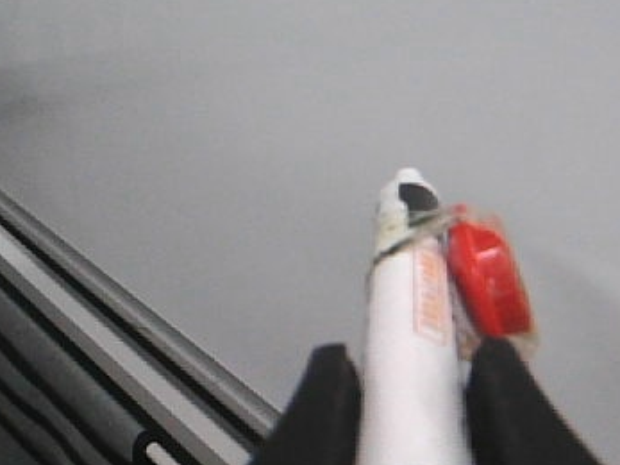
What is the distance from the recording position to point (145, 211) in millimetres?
506

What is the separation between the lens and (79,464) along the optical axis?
67.9 cm

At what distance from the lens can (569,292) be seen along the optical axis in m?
0.28

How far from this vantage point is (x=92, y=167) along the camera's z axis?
54.5 centimetres

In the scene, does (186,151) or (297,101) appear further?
(186,151)

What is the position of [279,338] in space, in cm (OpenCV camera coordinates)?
(-1.4, 5.0, 42.8)

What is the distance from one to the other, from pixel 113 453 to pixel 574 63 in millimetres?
471

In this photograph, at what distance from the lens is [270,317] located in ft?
1.41

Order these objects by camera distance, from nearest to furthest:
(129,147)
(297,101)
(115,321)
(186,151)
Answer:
(297,101) < (186,151) < (129,147) < (115,321)

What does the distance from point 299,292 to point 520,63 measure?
172 millimetres

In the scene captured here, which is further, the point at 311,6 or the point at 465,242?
the point at 311,6

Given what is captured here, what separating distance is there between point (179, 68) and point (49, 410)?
0.37 m

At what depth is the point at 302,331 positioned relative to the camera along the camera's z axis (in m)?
0.41

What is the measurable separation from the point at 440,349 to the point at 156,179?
0.39 m

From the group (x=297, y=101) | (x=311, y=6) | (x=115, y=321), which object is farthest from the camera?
(x=115, y=321)

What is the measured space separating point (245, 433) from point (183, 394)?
0.07 metres

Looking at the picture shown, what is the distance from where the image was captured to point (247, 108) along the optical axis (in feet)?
1.31

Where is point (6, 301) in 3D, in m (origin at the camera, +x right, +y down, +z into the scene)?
(-0.238, 0.053, 0.738)

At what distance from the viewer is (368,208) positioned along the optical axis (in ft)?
1.15

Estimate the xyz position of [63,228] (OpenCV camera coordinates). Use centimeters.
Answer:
(-16.1, -0.4, 60.4)

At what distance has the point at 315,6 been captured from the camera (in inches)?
13.49

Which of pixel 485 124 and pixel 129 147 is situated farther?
pixel 129 147

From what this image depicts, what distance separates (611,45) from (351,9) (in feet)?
0.37
